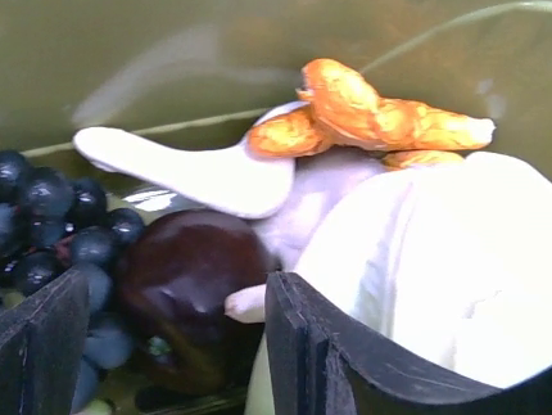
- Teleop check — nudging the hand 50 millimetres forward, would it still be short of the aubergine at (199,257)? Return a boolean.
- False
